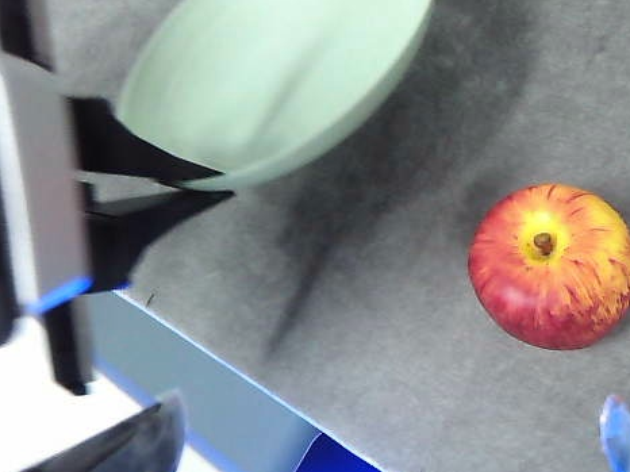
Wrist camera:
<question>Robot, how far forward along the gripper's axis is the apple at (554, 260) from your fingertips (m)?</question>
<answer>0.123</answer>
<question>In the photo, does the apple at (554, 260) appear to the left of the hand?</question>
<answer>Nope.</answer>
